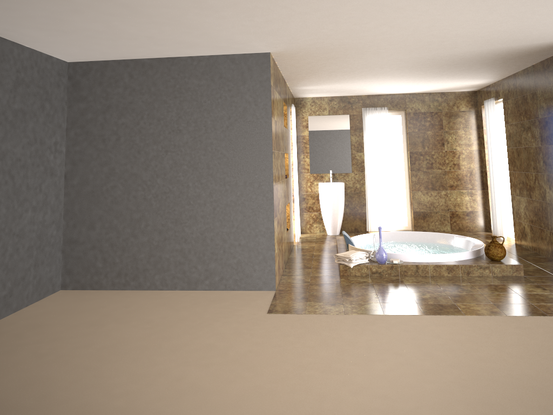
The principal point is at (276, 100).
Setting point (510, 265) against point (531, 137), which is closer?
point (510, 265)

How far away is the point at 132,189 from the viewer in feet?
16.7

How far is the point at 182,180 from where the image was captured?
5033 millimetres

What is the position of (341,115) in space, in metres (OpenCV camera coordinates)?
(1.21, 0.29, 8.73)

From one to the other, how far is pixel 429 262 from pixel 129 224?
3393mm

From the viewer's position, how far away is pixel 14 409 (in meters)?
2.57

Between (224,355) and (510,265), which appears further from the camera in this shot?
(510,265)

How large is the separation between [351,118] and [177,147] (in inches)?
173

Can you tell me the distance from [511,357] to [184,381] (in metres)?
2.12

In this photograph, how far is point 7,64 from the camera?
431 cm

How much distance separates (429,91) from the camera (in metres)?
8.48

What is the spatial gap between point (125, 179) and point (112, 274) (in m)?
1.01

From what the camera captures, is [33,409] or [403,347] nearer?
[33,409]

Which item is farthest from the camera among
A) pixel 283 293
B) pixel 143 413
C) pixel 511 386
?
pixel 283 293

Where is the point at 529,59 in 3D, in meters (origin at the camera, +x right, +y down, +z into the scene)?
(3.17, -0.51, 5.86)

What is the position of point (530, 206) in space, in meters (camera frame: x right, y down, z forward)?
(3.51, 1.47, 6.46)

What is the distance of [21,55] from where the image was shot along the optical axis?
14.8 feet

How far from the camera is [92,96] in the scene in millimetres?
5260

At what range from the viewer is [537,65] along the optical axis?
607 centimetres

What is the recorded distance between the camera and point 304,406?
2527 millimetres

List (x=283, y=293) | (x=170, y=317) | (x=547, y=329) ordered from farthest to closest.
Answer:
(x=283, y=293)
(x=170, y=317)
(x=547, y=329)

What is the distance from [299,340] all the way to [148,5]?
8.97 feet

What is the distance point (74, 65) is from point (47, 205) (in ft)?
5.14
